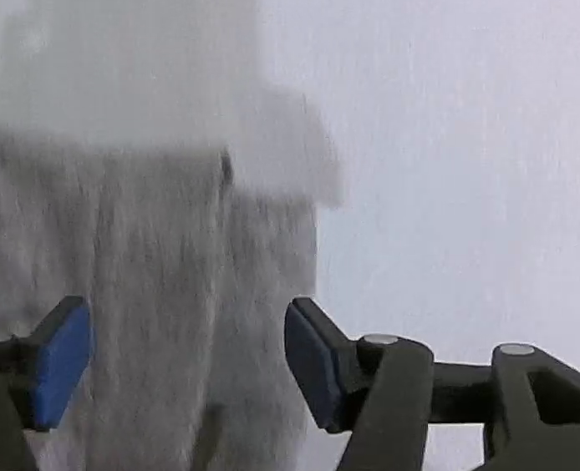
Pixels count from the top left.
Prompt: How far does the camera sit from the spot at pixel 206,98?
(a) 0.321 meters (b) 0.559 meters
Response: a

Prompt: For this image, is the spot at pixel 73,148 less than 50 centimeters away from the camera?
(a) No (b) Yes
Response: b

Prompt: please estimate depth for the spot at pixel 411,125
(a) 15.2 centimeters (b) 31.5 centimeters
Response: b

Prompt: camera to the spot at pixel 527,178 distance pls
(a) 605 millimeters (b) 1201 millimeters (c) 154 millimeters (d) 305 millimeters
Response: d

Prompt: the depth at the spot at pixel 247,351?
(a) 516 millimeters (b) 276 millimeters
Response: b

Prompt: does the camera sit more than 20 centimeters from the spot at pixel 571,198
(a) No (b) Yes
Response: b

